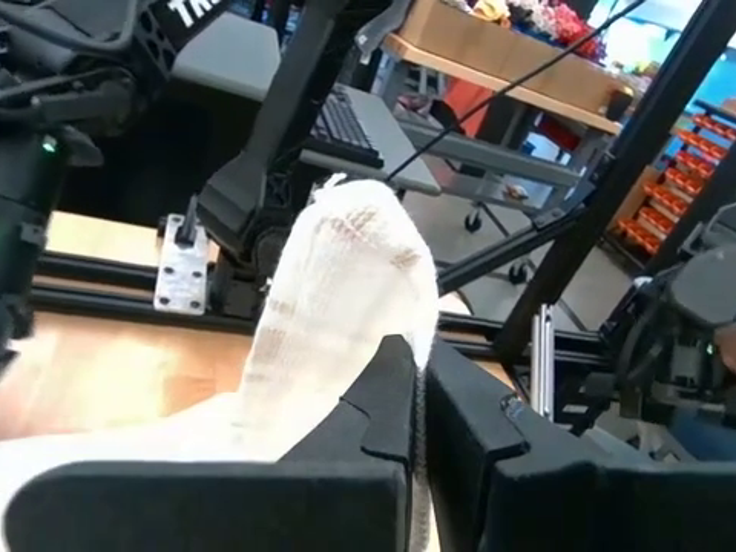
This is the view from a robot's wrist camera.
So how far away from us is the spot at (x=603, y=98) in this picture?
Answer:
Approximately 2.228 meters.
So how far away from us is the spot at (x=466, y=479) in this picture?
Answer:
Approximately 0.072 meters.
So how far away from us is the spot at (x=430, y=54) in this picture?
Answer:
Approximately 1.975 meters.
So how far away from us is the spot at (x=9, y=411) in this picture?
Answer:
Approximately 0.375 meters.
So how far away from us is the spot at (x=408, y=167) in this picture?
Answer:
Approximately 0.972 meters.
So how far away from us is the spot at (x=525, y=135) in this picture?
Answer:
Approximately 2.634 meters.
